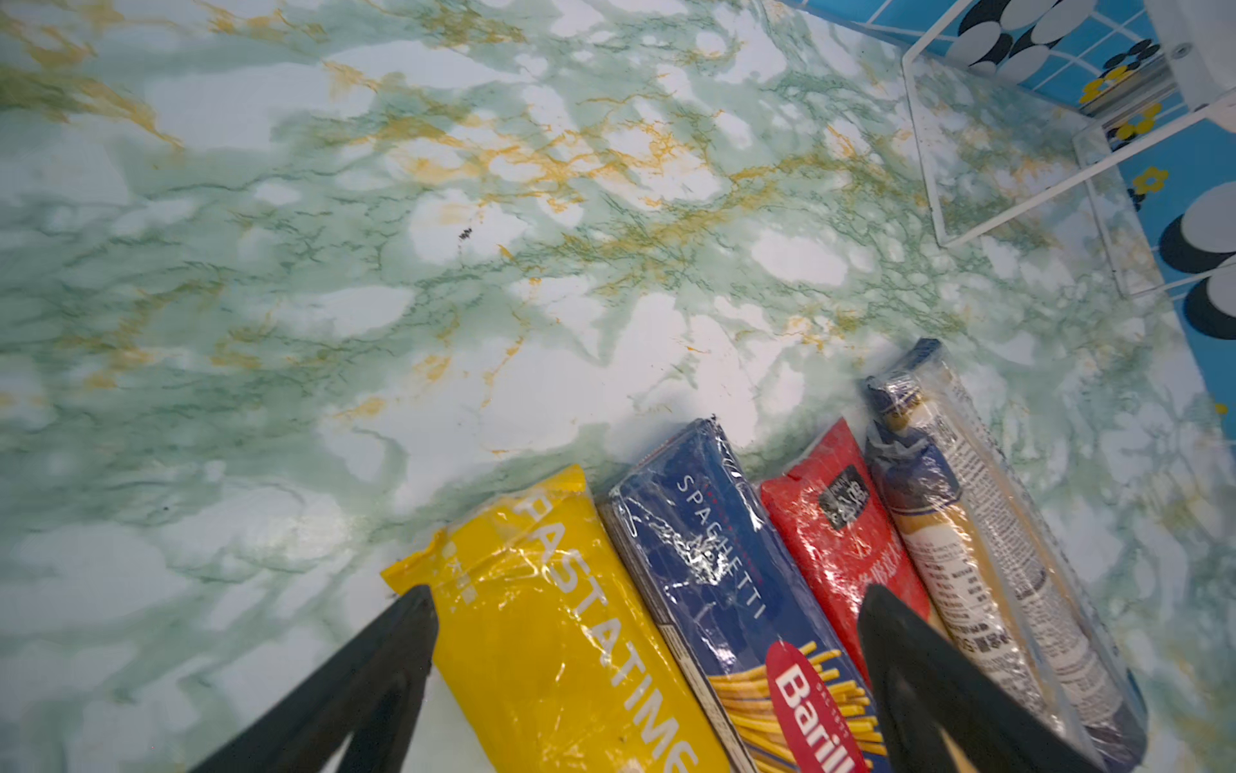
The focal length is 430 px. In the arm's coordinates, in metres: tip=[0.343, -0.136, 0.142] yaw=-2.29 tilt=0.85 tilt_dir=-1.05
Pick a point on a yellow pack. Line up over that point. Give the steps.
Yellow pack: at (555, 623)
Going straight down, the gripper lands at: (555, 562)
Error right in the picture: about 0.001 m
Error up in the picture: about -0.022 m
Picture right, in the arm's axes = (cos(yaw), sin(yaw)) = (cos(-2.29), sin(-2.29)) = (-0.659, -0.752)
Picture up, in the arm's axes = (-sin(yaw), cos(yaw)) = (0.752, -0.659)
Move = error right * picture right + error up * picture up = 0.001 * (-0.659, -0.752) + (-0.022) * (0.752, -0.659) = (-0.017, 0.014) m
Target = tip + move = (0.343, -0.136) + (-0.017, 0.014) = (0.326, -0.122) m
Distance to move = sqrt((-0.017)^2 + 0.014^2) = 0.022 m
Lined up already (within 0.02 m)? 0.022 >= 0.02, so no
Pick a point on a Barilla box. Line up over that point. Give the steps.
Barilla box: at (708, 575)
Going straight down, the gripper lands at: (555, 562)
Error right in the picture: about 0.070 m
Error up in the picture: about -0.007 m
Picture right, in the arm's axes = (cos(yaw), sin(yaw)) = (cos(-2.29), sin(-2.29)) = (-0.659, -0.752)
Picture up, in the arm's axes = (-sin(yaw), cos(yaw)) = (0.752, -0.659)
Move = error right * picture right + error up * picture up = 0.070 * (-0.659, -0.752) + (-0.007) * (0.752, -0.659) = (-0.051, -0.048) m
Target = tip + move = (0.343, -0.136) + (-0.051, -0.048) = (0.292, -0.184) m
Distance to move = sqrt((-0.051)^2 + (-0.048)^2) = 0.070 m
Lined up already (within 0.02 m)? 0.070 >= 0.02, so no
